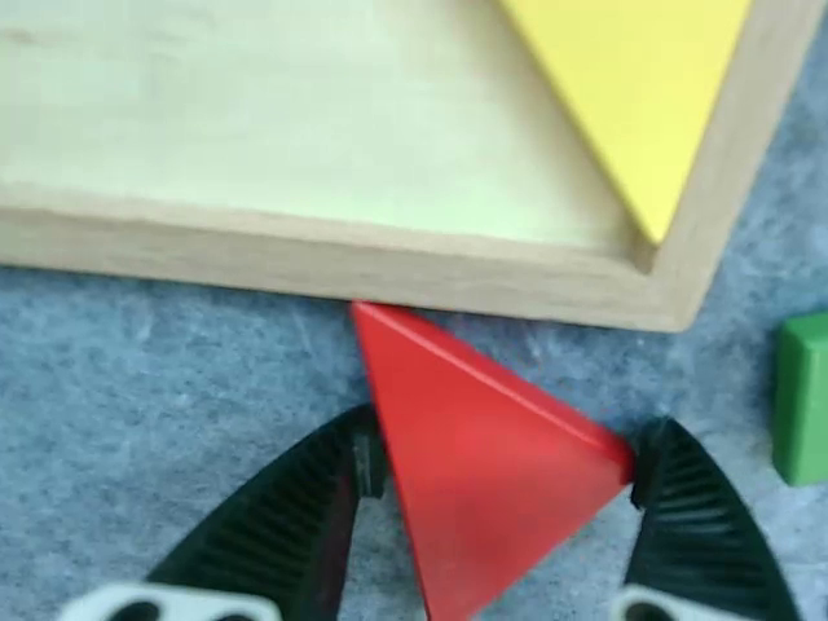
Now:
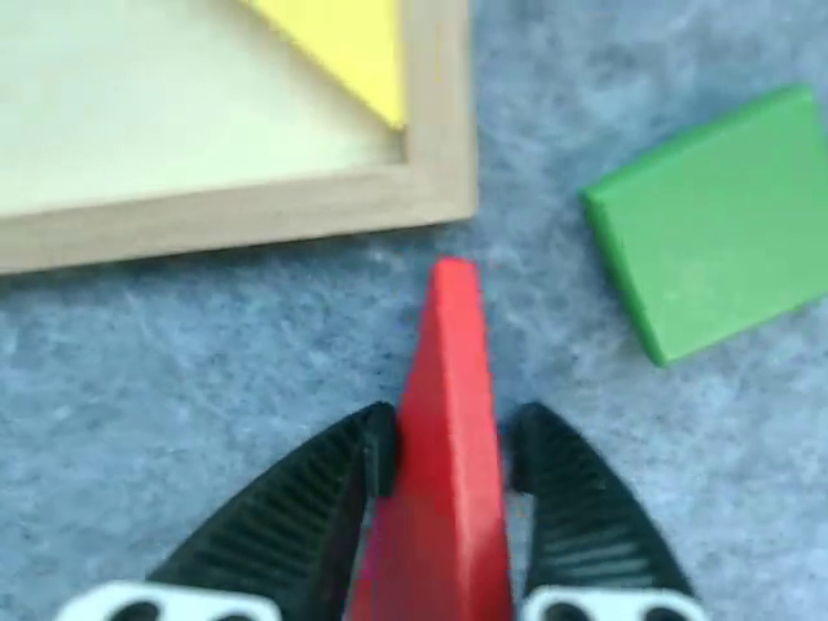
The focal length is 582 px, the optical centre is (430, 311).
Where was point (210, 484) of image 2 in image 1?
[190, 476]
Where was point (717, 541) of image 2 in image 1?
hidden
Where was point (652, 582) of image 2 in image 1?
on the gripper
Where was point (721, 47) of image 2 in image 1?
out of view
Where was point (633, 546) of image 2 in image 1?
on the gripper
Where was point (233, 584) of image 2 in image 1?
on the gripper
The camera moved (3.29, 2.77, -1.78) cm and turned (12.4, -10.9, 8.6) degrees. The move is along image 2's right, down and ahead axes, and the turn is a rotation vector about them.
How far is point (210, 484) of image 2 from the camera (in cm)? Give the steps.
In image 1: (190, 476)
Lens distortion: small
With the camera's turn undone = (190, 476) rotated by (-12.4, 10.9, -8.6) degrees = (333, 638)
Shift in y = 638 - 484 = 154 px
Pixels from centre = 638 - 311 = 327 px
Depth = (focal length × move down - pixels from centre × move ahead) / shift = (582 × 2.77 - 327 × (-1.78)) / 154 = (1612.14 - (-582.06)) / 154 = 2194.2 / 154 = 14.2 cm
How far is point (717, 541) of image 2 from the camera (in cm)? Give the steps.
In image 1: hidden, so can't triangulate
Depth by eye ≈ 14.5 cm
